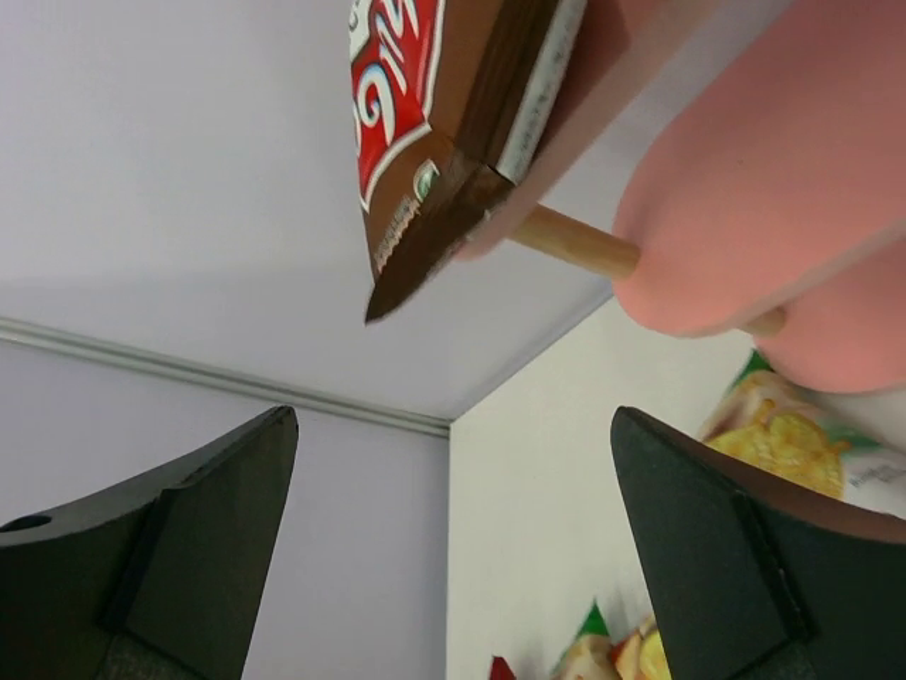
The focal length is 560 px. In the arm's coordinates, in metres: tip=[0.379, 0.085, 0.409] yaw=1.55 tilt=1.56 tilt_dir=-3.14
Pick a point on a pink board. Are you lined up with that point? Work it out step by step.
Pink board: pixel (769, 190)
Going straight down, the gripper lands: right of the picture
Offset right in the picture ≈ 0.027 m (measured parallel to the ground, though from here the point appears left of the landing spot)
Offset up in the picture ≈ 0.195 m
Picture right, in the arm's axes = (cos(yaw), sin(yaw)) = (cos(1.55), sin(1.55)) = (0.021, 1.000)
Picture up, in the arm's axes = (-sin(yaw), cos(yaw)) = (-1.000, 0.021)
Move = offset right × picture right + offset up × picture up = 0.027 × (0.021, 1.000) + 0.195 × (-1.000, 0.021) = (-0.194, 0.031) m
New position = tip + move = (0.379, 0.085) + (-0.194, 0.031) = (0.185, 0.116) m
Length of the move = √((-0.194)² + 0.031²) = 0.196 m
Lined up (within 0.02 m)? 0.196 ≥ 0.02, so no
